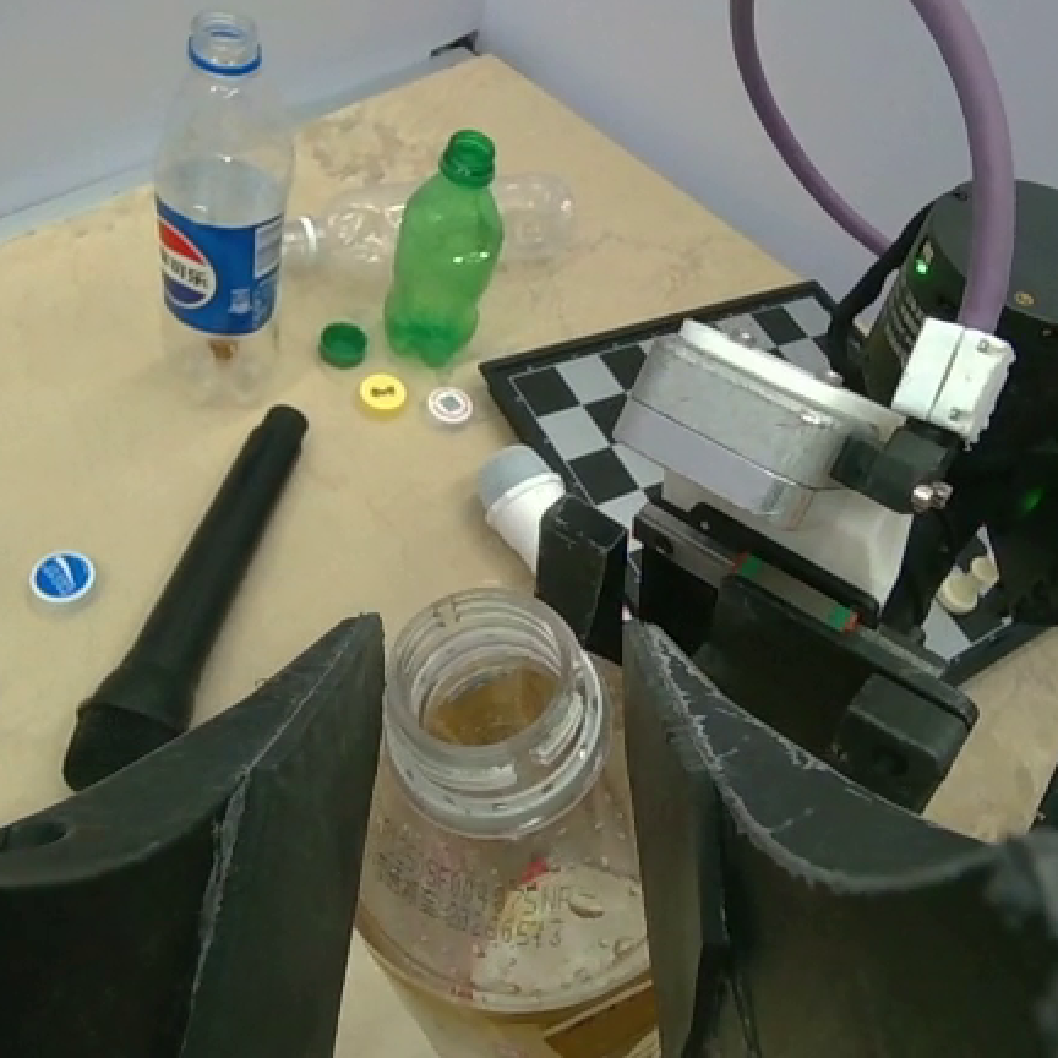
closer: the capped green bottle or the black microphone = black microphone
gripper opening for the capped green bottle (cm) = 6.0
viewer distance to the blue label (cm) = 48.2
